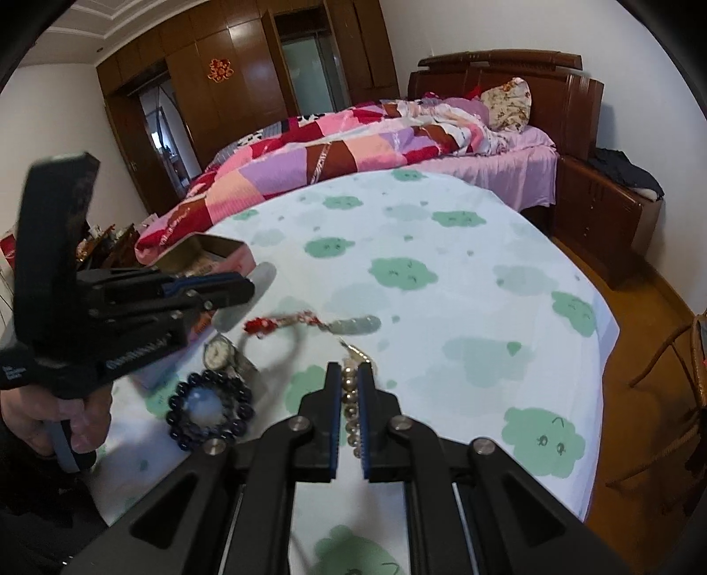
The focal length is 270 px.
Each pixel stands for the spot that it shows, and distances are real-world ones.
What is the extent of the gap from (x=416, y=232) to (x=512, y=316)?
0.161 m

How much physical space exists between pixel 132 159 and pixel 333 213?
3683 millimetres

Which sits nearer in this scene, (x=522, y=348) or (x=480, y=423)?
(x=480, y=423)

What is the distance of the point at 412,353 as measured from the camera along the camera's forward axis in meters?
0.199

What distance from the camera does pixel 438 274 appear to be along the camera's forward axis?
0.253m

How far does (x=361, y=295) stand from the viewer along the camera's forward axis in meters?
0.258

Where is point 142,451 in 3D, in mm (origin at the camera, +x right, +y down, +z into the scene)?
(-183, 134, 164)

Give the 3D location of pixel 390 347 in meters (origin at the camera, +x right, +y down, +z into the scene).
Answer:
(0.035, 0.036, 0.208)

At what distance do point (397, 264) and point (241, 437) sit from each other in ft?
0.714

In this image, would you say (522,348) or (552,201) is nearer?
(522,348)

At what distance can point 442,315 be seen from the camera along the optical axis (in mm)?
217

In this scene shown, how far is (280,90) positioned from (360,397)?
353.0cm

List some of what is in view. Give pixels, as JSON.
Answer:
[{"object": "dark beaded bracelet", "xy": [208, 416]}, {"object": "gold bead chain", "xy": [349, 398]}]

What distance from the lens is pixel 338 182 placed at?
47.6 centimetres

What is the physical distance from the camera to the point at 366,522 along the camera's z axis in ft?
0.370

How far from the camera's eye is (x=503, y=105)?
1.007 m

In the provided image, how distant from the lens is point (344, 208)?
39.4 cm

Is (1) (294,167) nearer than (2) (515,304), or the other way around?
(2) (515,304)
